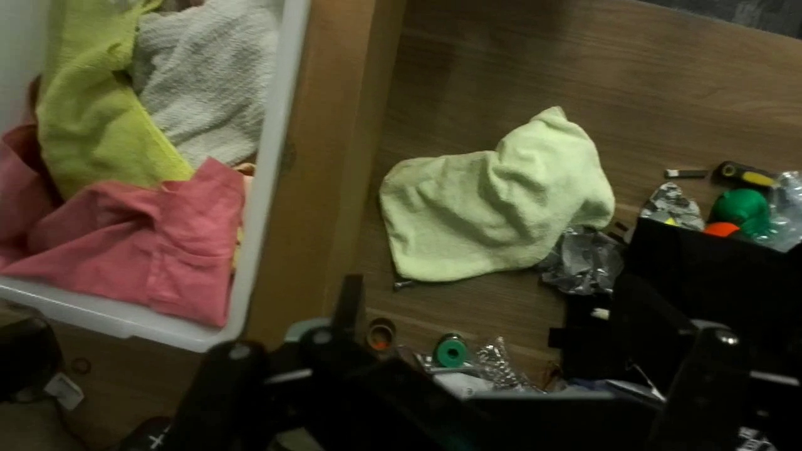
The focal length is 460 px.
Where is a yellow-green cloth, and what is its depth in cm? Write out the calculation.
Pixel: (480, 207)
Edges: (389, 241), (600, 165)
Span in pixels = √((600 − 389)² + (241 − 165)²) = 224 px
Physical span ≈ 33.0 cm
Depth = focal length × physical span ÷ span in pixels = 460 × 33.0 ÷ 224 = 67.8 cm
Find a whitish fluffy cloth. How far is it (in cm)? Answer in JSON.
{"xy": [204, 51], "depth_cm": 36.2}
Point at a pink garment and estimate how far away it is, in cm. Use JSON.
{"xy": [132, 245], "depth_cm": 40.5}
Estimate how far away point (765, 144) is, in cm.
67.1
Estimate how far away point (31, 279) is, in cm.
41.2
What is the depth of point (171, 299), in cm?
38.9
